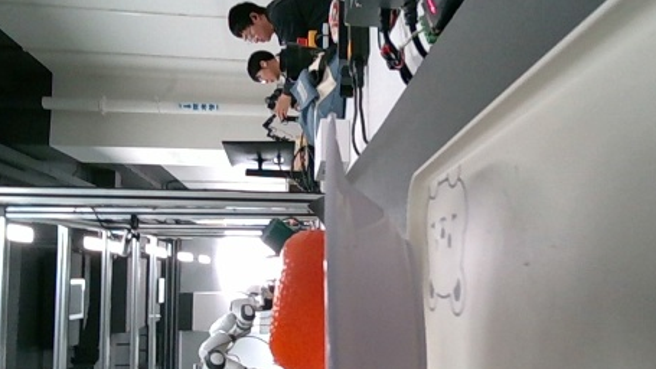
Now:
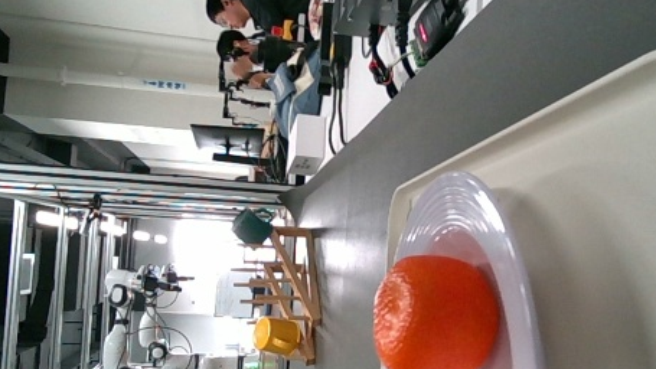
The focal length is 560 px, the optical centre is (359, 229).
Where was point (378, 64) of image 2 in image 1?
[390, 48]
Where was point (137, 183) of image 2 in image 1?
[174, 201]
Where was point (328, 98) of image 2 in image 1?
[350, 100]
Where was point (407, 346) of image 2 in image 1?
hidden
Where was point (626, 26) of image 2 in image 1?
out of view
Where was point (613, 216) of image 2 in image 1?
[649, 158]
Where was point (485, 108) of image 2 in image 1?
[498, 69]
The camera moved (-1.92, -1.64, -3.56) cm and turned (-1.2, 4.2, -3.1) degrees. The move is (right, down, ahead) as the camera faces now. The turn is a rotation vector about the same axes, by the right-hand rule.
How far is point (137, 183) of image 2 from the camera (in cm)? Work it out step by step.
Same point in image 1: (174, 201)
Lens distortion: small
With the camera's turn undone = (174, 201) rotated by (1.2, -4.2, 3.1) degrees = (129, 177)
Shift in x = 129 - 137 = -8 px, too small to triangulate
Depth ≈ 146.9 cm
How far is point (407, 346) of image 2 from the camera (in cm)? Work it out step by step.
Same point in image 1: hidden, so can't triangulate
Depth ≈ 28.2 cm
